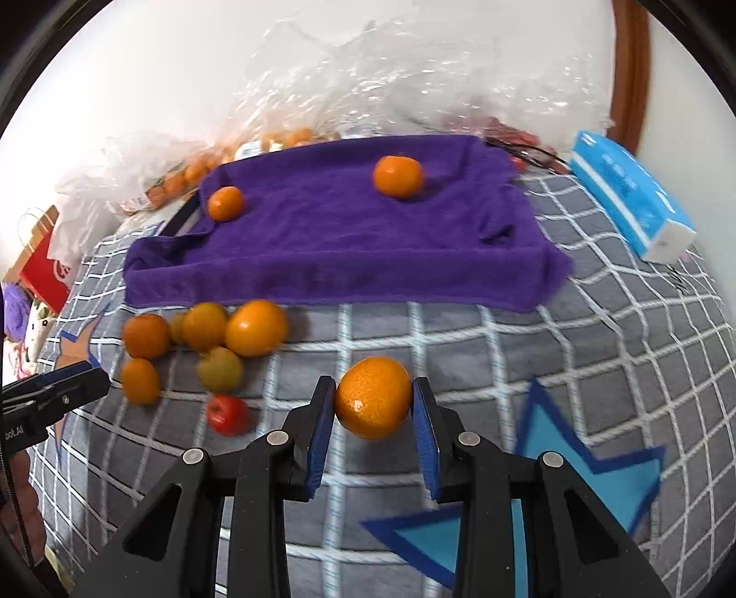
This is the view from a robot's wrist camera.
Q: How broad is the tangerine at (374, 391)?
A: approximately 2.9 centimetres
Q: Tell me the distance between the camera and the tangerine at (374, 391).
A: approximately 10.1 centimetres
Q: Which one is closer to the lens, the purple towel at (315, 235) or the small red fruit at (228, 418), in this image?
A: the small red fruit
